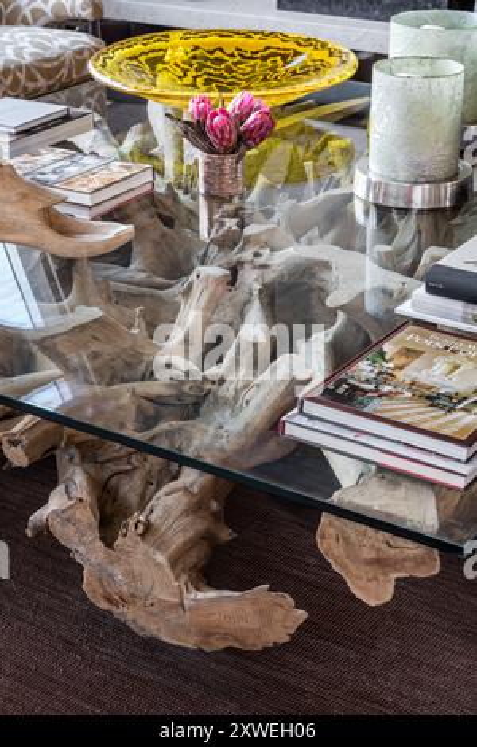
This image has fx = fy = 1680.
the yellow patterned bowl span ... 0.56 m
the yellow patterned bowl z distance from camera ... 3.56 m
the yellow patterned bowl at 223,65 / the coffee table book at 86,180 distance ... 0.62 m
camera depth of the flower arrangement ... 2.99 m
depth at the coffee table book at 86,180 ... 3.08 m
